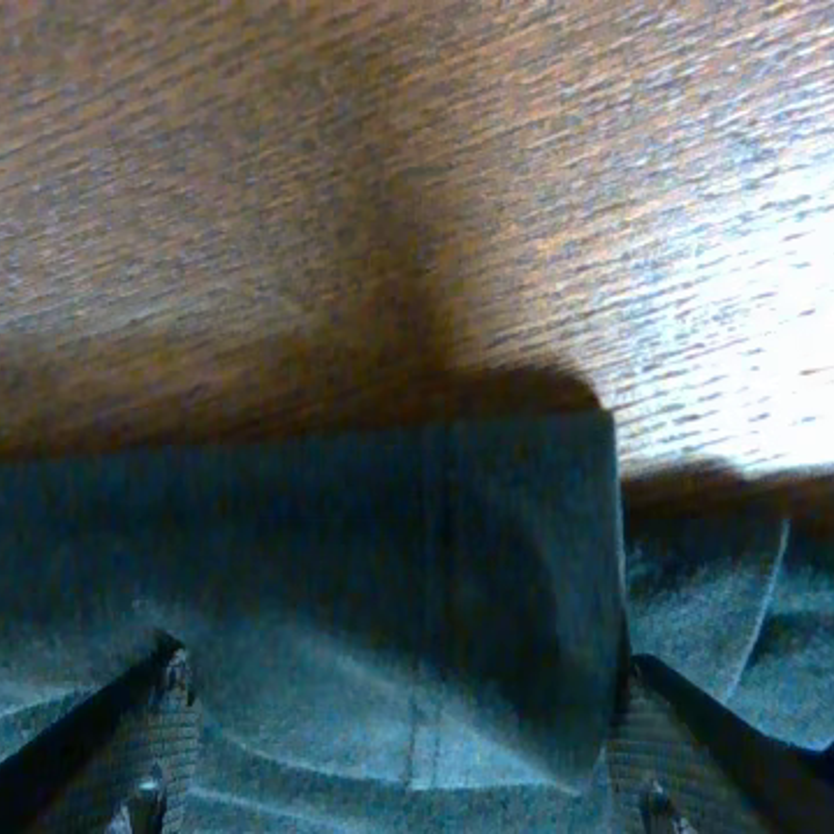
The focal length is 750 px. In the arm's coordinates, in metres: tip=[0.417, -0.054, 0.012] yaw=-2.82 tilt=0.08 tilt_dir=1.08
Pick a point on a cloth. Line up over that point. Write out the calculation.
Cloth: at (378, 571)
Going straight down, the gripper lands at: (399, 690)
Gap right in the picture ≈ -0.003 m
Gap up in the picture ≈ 0.016 m
Picture right, in the arm's axes = (cos(yaw), sin(yaw)) = (cos(-2.82), sin(-2.82)) = (-0.949, -0.316)
Picture up, in the arm's axes = (-sin(yaw), cos(yaw)) = (0.316, -0.949)
Move = gap right · picture right + gap up · picture up = -0.003 · (-0.949, -0.316) + 0.016 · (0.316, -0.949) = (0.008, -0.014) m
New position = tip + move = (0.417, -0.054) + (0.008, -0.014) = (0.425, -0.068) m
Distance to move = √(0.008² + (-0.014)²) = 0.016 m
Lined up before moving (within 0.02 m)? 0.016 < 0.02, so yes
